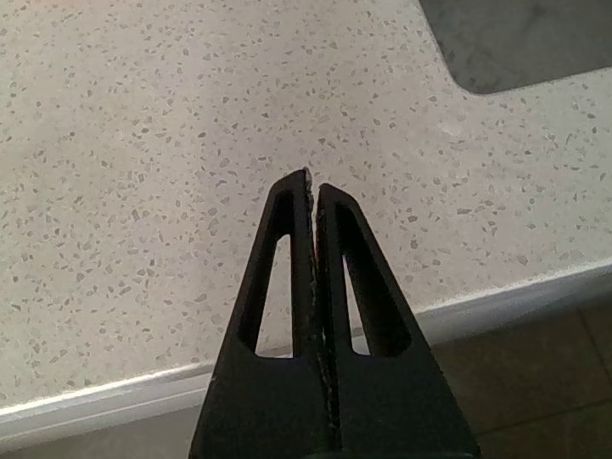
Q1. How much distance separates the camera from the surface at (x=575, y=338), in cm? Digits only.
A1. 118.6

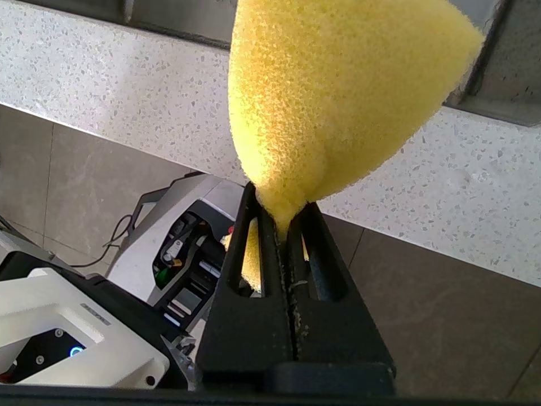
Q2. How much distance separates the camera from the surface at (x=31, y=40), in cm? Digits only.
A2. 33.0

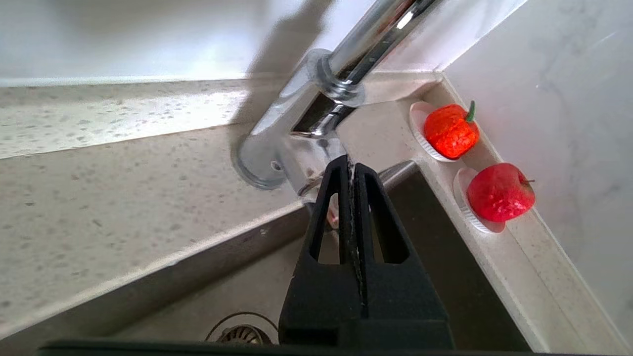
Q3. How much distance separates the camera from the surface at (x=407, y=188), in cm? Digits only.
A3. 48.9

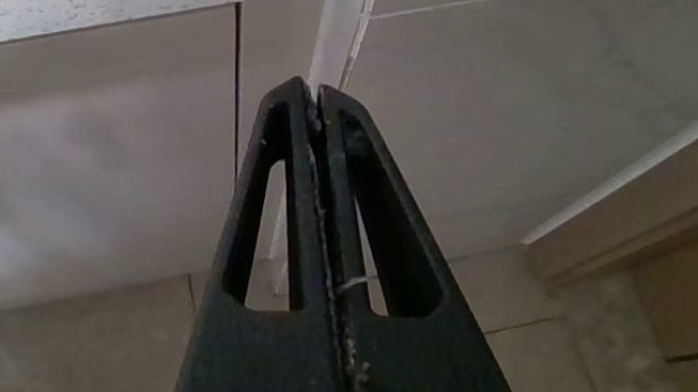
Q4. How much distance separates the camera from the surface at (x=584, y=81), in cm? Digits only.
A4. 57.0

